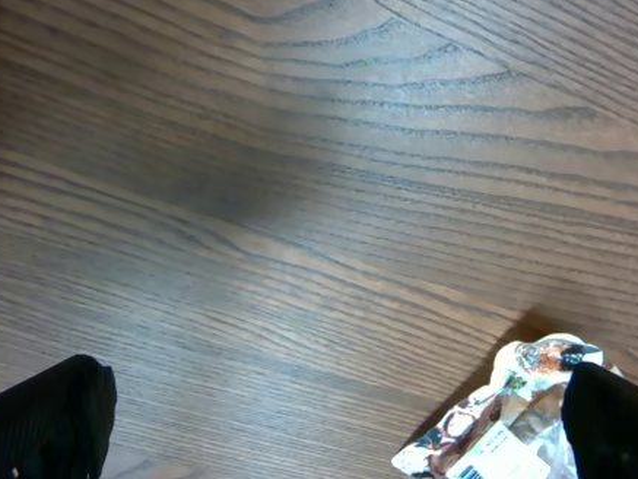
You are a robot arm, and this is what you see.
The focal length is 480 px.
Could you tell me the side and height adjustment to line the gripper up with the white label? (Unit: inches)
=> 3.8 to the right / 6.9 down
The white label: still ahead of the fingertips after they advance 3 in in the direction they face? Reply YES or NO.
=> YES
